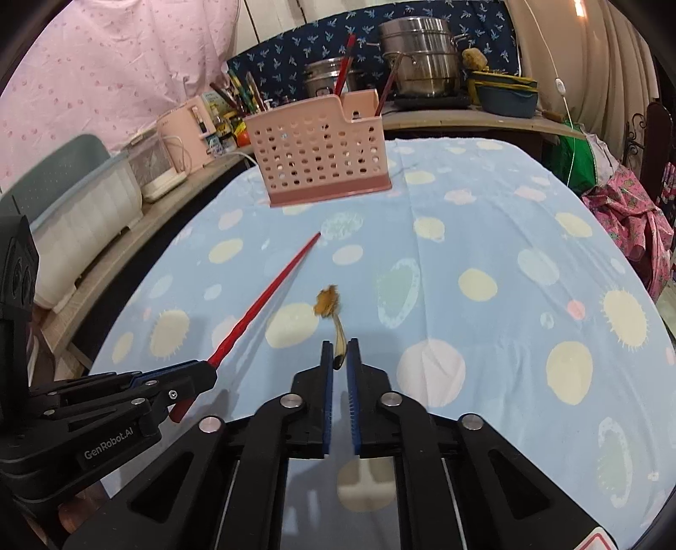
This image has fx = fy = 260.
is pixel <165, 172> nearer to camera compared to pixel <285, 407>
True or false?

False.

Would pixel <426, 390> be more than 26 centimetres from the camera in this shot? True or false?

False.

What's the camera depth reading for pixel <325, 380> in centimetres? Answer in a sentence.

The camera sees pixel <325, 380> at a depth of 9.0 centimetres.

Estimate the camera's range to pixel <380, 271>. Measure in centimetres. Answer in a sentence.

Pixel <380, 271> sits 23.0 centimetres from the camera.

